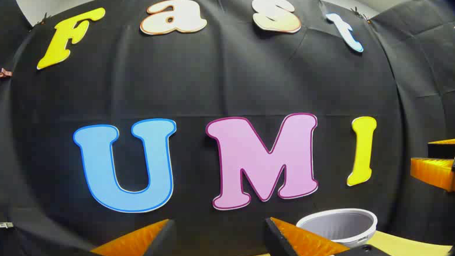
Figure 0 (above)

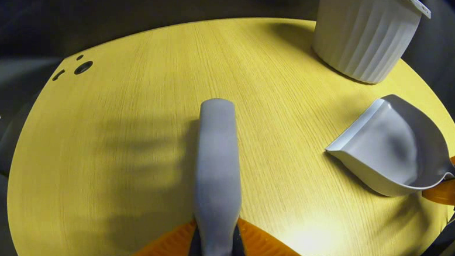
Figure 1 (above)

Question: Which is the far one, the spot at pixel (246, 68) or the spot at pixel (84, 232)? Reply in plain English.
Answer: Between the spot at pixel (246, 68) and the spot at pixel (84, 232), the one lying at greater depth is the spot at pixel (246, 68).

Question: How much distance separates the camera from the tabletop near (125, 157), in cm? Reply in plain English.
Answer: The z-distance from the camera to the tabletop near (125, 157) is 20.0 cm.

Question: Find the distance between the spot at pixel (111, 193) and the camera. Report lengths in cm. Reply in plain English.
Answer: The depth of the spot at pixel (111, 193) is 17.1 cm.

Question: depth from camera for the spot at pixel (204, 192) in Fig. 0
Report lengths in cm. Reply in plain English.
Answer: The depth at the spot at pixel (204, 192) in Fig. 0 is 53.1 cm.

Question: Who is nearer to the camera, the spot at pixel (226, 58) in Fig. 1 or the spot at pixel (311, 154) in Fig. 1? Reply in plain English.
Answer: For the spot at pixel (226, 58) in Fig. 1 versus the spot at pixel (311, 154) in Fig. 1, closer to the camera is the spot at pixel (311, 154) in Fig. 1.

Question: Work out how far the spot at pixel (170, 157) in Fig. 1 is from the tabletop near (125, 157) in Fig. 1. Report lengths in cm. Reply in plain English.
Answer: Taking depth into account, the spot at pixel (170, 157) in Fig. 1 and the tabletop near (125, 157) in Fig. 1 are 5.9 cm apart.

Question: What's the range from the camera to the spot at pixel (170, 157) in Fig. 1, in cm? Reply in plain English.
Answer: The spot at pixel (170, 157) in Fig. 1 has a depth from the camera of 20.3 cm.

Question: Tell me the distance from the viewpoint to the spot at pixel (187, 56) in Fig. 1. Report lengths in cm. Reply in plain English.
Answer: The z-distance from the camera to the spot at pixel (187, 56) in Fig. 1 is 31.7 cm.

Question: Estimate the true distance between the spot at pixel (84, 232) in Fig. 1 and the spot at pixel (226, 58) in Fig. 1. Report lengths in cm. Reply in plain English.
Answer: As the crow flies, the spot at pixel (84, 232) in Fig. 1 to the spot at pixel (226, 58) in Fig. 1 is 36.6 cm.

